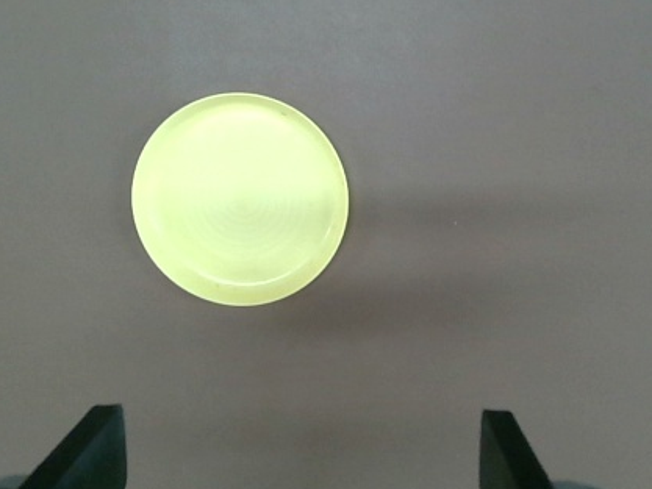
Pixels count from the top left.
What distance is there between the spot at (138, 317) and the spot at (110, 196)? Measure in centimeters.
11.4 cm

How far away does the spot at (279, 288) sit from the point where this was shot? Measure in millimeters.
542 mm

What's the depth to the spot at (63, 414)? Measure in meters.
0.585 m

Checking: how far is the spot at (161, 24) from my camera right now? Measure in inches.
19.9 in

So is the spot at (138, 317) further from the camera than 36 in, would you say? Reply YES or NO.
NO

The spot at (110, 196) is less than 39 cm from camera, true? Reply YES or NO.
NO

